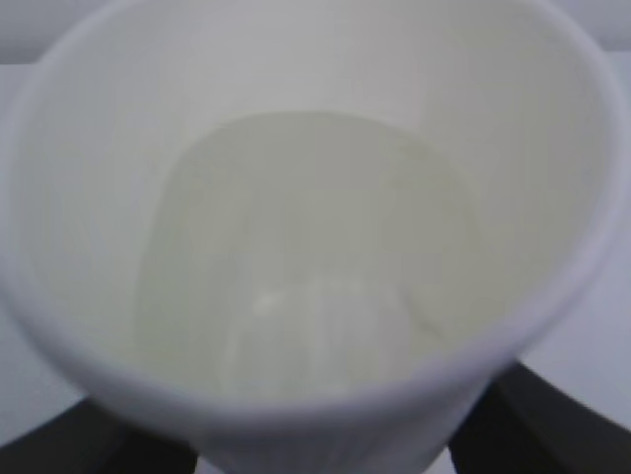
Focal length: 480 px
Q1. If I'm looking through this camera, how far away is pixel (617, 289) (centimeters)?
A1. 18.4 cm.

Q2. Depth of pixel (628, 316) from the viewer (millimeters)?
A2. 176 mm.

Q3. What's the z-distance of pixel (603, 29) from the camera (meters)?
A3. 0.354 m.

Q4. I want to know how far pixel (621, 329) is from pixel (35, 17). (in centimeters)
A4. 34.4 cm.

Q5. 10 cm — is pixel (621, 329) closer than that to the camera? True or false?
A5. False.

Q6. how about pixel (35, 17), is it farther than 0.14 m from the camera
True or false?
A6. True.

